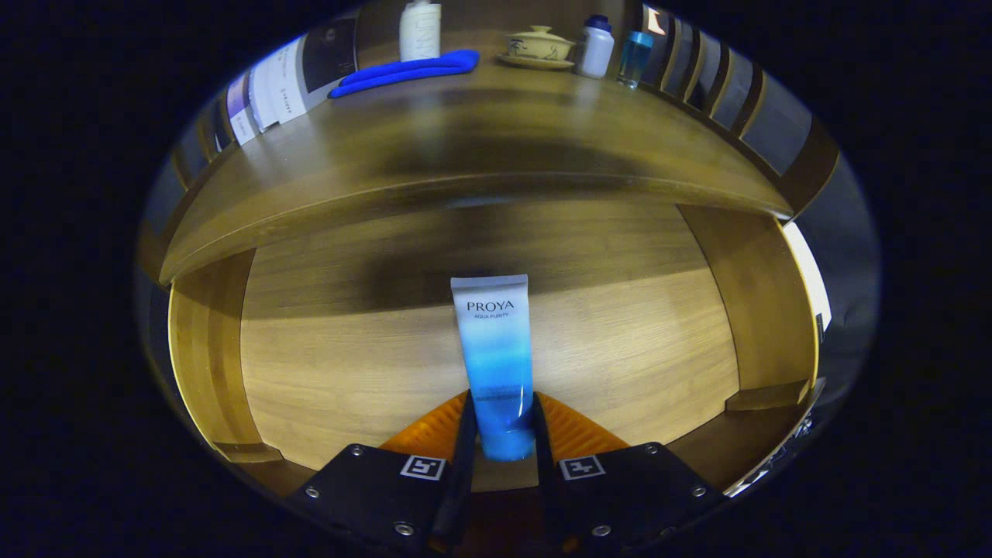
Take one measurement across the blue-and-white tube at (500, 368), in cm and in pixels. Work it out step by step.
Actual size ≈ 3.3 cm
Opposite edges: (466, 370), (531, 367)
Size in pixels = √((531 − 466)² + (370 − 367)²) = 65 px
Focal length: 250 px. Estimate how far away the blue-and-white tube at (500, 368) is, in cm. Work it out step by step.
Distance from the camera = focal length × actual size / size in pixels = 250 × 3.3 / 65 = 12.7 cm
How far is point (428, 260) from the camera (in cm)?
18.7
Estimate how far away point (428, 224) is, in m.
0.199
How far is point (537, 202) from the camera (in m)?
0.212
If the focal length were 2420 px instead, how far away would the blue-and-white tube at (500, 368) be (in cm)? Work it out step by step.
Distance from the camera = focal length × actual size / size in pixels = 2420 × 3.3 / 65 = 122.9 cm
